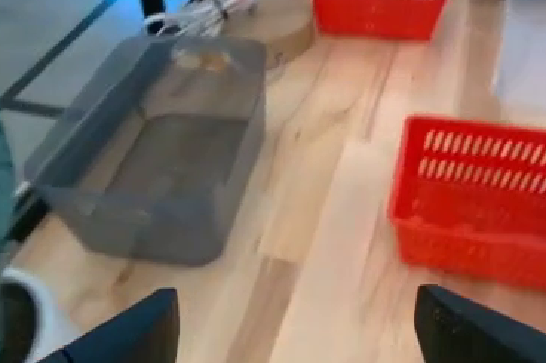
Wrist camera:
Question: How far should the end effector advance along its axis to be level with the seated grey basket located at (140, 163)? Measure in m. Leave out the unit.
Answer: 0.339

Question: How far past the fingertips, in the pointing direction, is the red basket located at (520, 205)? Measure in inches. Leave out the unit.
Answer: 9.9

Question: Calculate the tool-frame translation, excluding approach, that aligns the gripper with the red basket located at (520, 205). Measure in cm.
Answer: 19.3 to the right and 5.4 down

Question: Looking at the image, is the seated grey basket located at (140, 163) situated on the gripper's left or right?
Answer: left

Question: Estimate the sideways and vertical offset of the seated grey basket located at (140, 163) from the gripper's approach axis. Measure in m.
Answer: 0.115 to the left and 0.041 down

